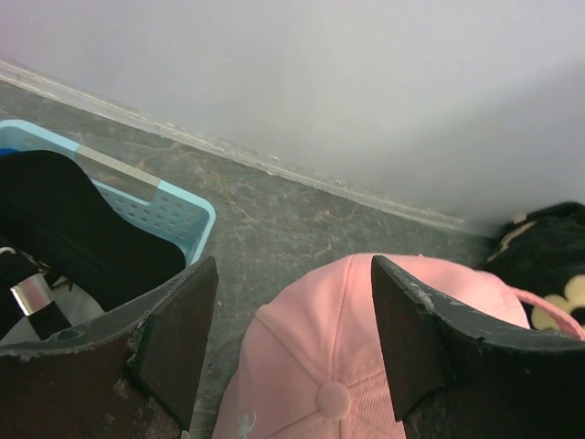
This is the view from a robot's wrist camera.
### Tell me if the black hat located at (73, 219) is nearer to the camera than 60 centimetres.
Yes

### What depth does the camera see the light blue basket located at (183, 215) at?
Roughly 37.8 centimetres

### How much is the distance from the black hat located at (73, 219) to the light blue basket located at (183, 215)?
Roughly 10.0 centimetres

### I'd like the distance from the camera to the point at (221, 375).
Roughly 36.6 centimetres

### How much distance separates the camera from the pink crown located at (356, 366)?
Roughly 17.8 centimetres

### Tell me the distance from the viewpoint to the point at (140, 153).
Roughly 46.7 centimetres

